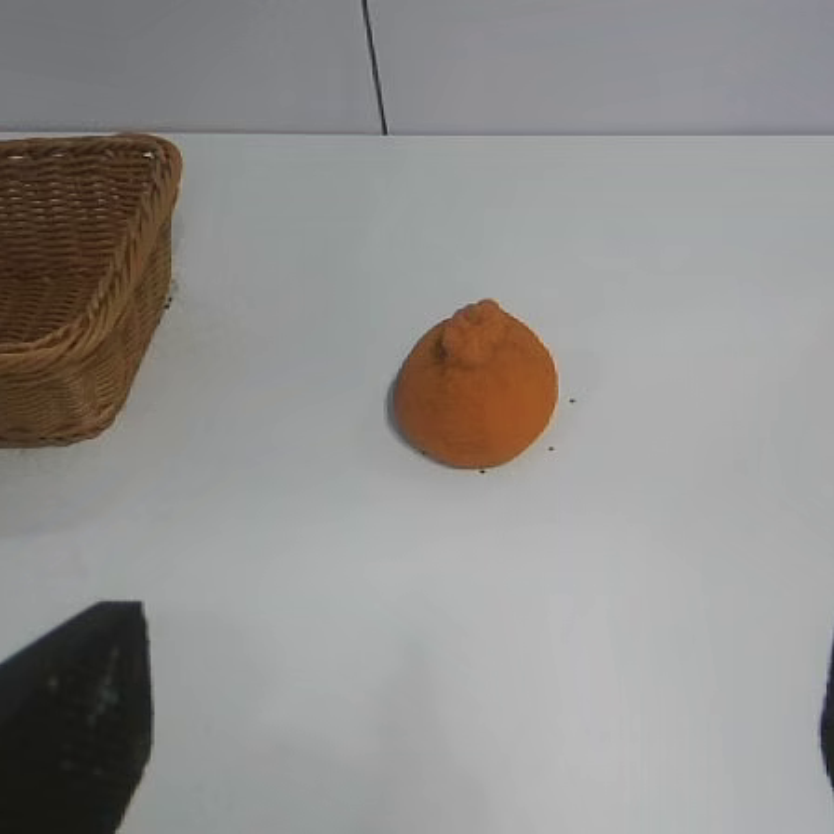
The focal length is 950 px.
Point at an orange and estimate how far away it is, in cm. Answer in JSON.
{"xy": [477, 390], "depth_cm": 45.4}
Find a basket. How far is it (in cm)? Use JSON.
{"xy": [19, 280], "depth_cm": 58.2}
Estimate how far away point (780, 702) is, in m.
0.38
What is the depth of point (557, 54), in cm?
65.7
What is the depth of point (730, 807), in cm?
35.0
